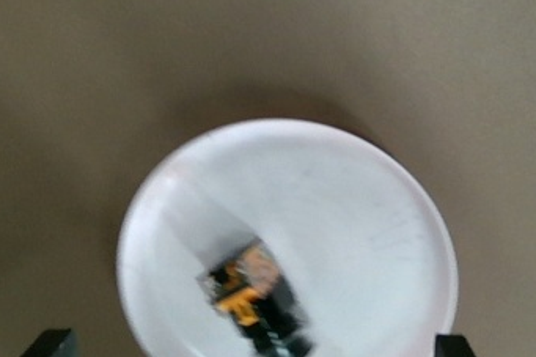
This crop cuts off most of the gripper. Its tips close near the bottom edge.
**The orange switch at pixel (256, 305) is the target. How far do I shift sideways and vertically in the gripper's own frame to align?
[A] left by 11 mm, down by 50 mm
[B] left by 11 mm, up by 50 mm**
[A] left by 11 mm, down by 50 mm

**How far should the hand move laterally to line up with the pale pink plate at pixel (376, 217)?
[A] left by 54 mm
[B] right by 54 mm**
[B] right by 54 mm

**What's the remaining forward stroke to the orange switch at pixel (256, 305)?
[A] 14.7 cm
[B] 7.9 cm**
[A] 14.7 cm

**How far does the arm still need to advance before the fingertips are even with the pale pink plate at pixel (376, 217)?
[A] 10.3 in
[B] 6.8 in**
[B] 6.8 in

